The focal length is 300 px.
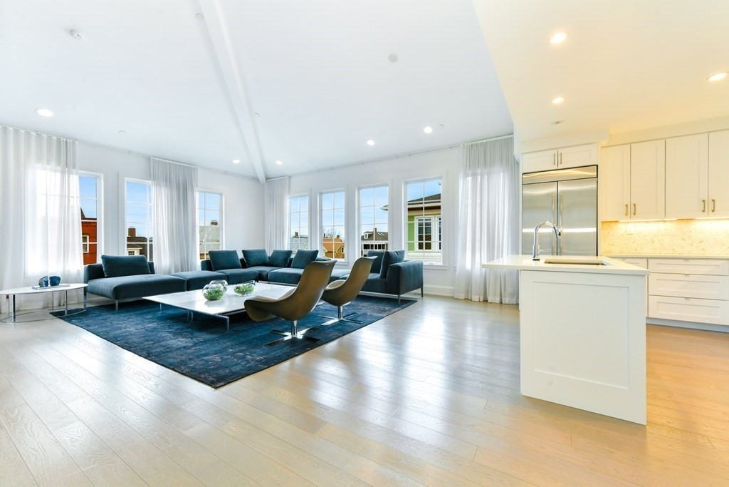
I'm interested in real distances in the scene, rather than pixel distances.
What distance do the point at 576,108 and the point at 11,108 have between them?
715cm

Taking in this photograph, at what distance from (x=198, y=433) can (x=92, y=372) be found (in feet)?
4.80

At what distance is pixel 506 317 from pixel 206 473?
12.6 ft

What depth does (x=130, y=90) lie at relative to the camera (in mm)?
4035

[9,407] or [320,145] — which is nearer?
[9,407]

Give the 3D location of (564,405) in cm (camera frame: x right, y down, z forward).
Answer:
(128, 103, 191)

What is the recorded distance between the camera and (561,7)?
6.18ft

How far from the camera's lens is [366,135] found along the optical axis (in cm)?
543

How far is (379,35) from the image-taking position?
10.7ft

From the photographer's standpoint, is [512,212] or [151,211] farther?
[151,211]

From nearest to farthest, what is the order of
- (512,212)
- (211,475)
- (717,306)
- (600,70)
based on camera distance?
(211,475)
(600,70)
(717,306)
(512,212)

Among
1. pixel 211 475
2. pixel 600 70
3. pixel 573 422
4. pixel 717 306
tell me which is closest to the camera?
pixel 211 475

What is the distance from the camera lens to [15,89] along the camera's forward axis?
3703mm

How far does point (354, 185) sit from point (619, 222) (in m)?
4.80

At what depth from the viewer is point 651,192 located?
12.8ft

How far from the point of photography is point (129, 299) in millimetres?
4547

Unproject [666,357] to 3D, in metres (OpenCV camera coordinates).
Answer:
(2.74, 1.03, 2.71)

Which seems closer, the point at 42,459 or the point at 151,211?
the point at 42,459

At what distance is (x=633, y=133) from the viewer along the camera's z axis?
3.96m

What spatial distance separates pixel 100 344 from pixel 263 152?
15.7 feet

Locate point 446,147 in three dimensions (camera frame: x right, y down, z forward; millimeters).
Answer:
(1566, -1817, 5688)

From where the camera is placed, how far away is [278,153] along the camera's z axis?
6.61m

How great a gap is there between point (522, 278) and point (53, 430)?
294 centimetres
